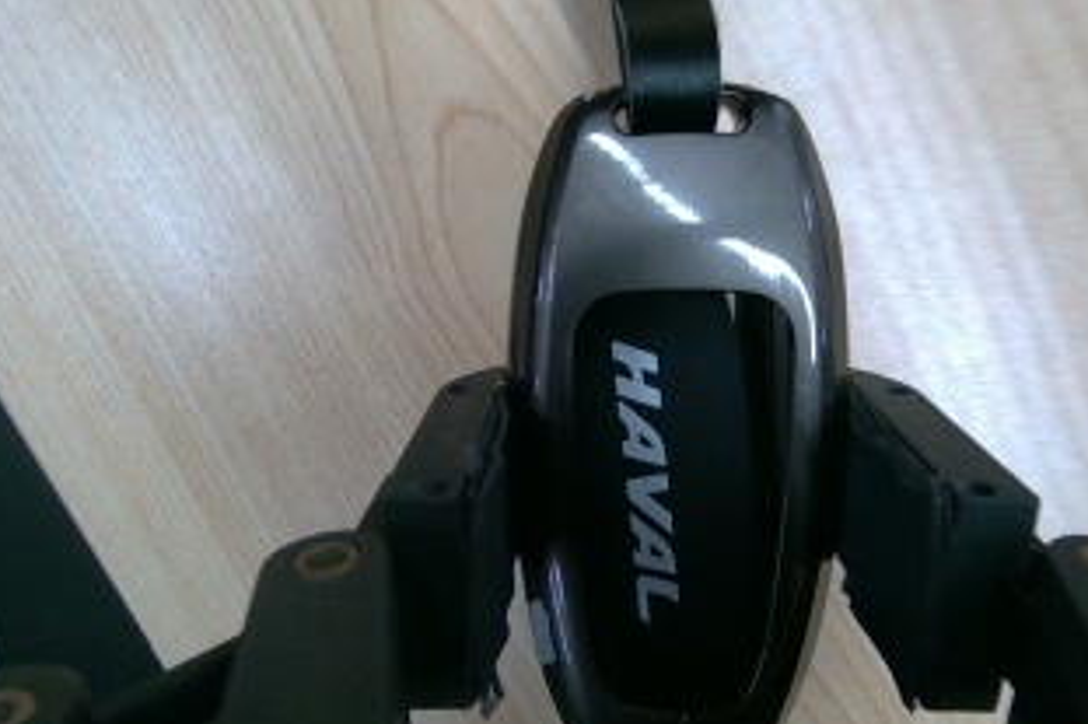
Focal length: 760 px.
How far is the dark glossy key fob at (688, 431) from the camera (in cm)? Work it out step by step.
Physical size ≈ 3.2 cm
Endpoints: (523, 431), (830, 431)
Size in the image = 830 - 523 = 307 px
Distance = focal length · physical size / size in the image = 760 · 3.2 / 307 = 7.9 cm
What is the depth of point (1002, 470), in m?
0.07
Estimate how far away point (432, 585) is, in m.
0.07
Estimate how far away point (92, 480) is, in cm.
14.1
